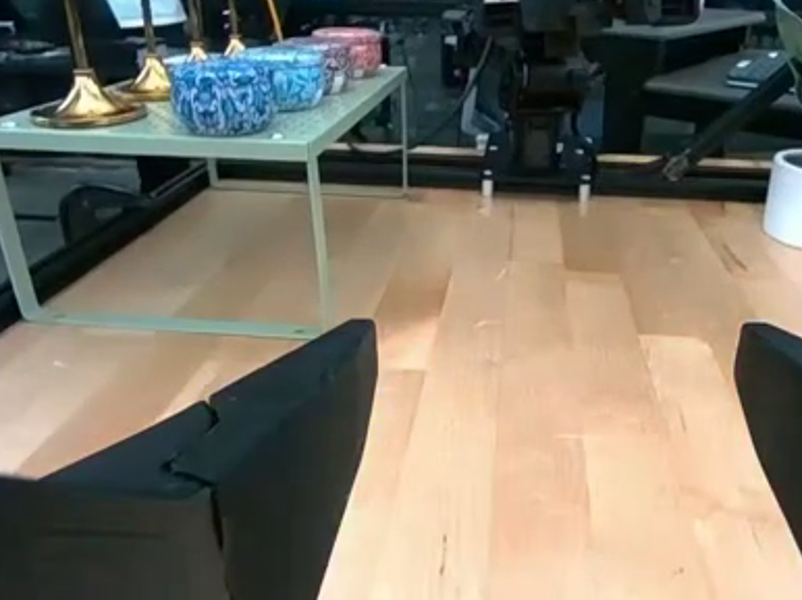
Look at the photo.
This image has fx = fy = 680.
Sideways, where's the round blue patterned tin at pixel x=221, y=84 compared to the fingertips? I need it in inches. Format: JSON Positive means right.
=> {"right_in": -6.9}
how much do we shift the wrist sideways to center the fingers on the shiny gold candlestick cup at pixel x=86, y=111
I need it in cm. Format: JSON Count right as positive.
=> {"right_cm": -26.9}
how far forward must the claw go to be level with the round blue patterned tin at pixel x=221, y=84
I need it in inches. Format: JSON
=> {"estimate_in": 12.3}
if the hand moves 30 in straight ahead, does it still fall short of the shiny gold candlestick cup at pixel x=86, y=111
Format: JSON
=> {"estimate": false}
